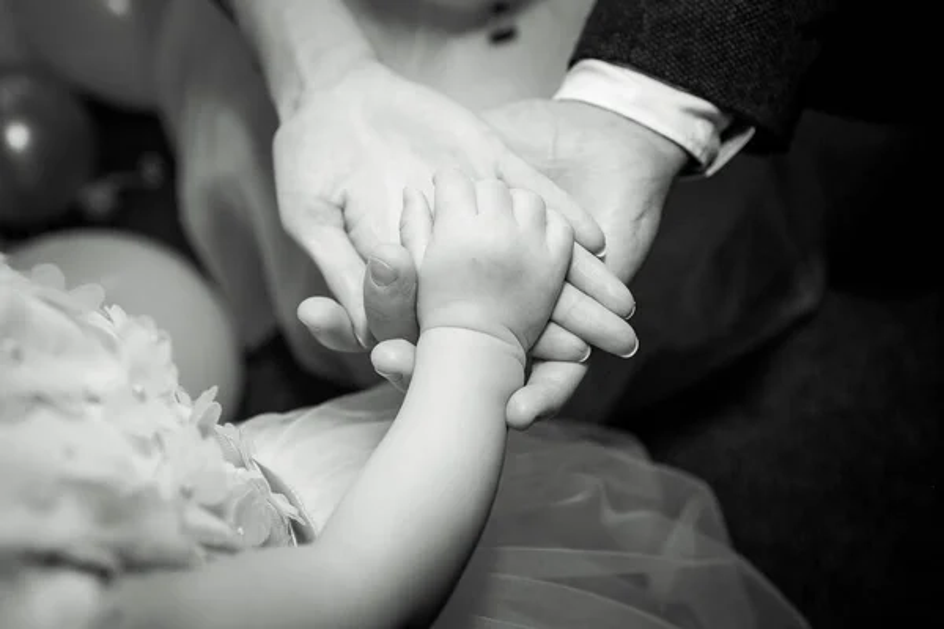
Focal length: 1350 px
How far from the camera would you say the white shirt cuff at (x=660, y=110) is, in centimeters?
Approx. 60.4 centimeters.
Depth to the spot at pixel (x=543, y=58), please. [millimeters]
Approx. 680 millimeters.
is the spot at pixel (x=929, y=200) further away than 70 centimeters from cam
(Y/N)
Y.
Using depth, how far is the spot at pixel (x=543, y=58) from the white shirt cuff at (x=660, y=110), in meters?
Approx. 0.098 meters.
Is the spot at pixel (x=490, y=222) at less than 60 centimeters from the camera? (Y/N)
Y.
